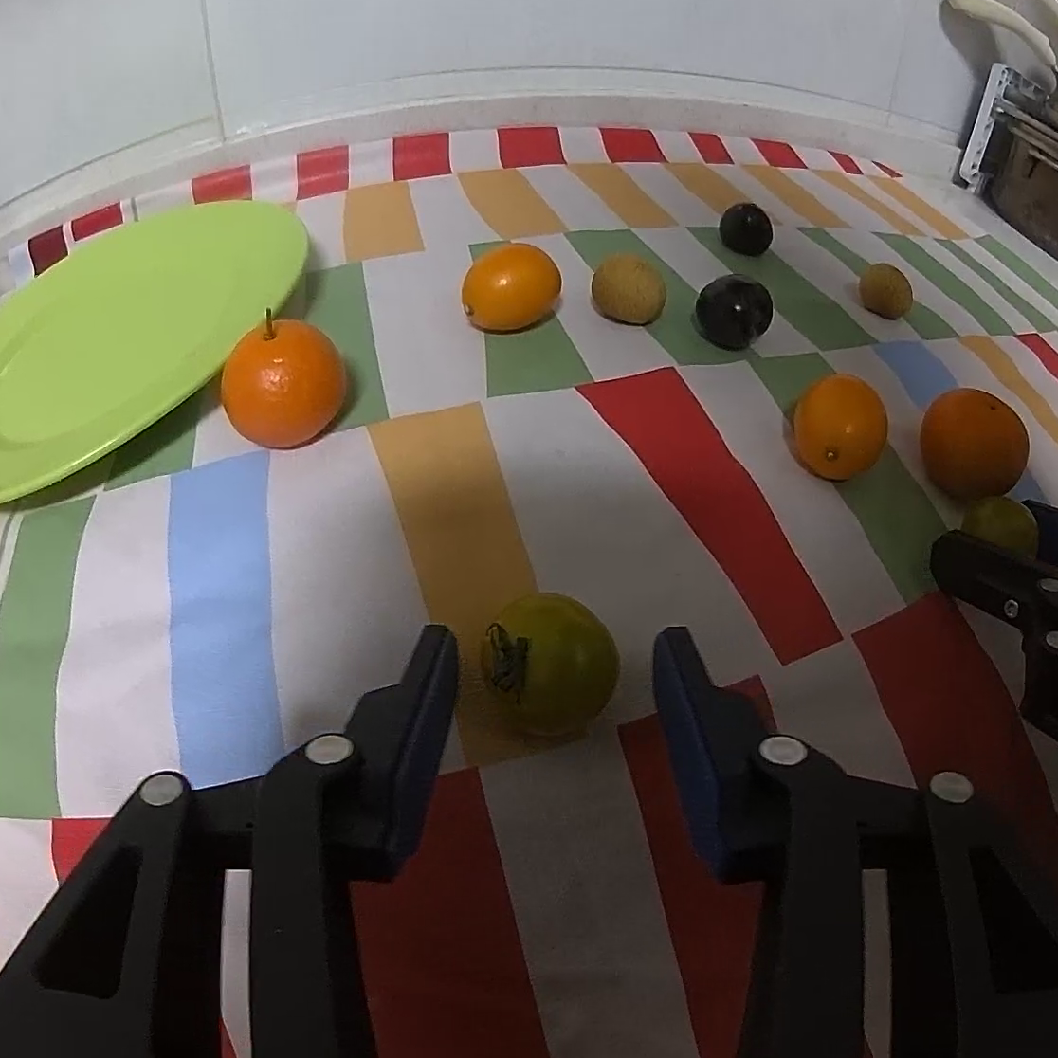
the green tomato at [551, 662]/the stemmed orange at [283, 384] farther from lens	stemmed orange
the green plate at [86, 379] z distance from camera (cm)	18.5
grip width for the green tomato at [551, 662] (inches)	1.1
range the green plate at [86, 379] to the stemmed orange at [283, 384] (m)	0.126
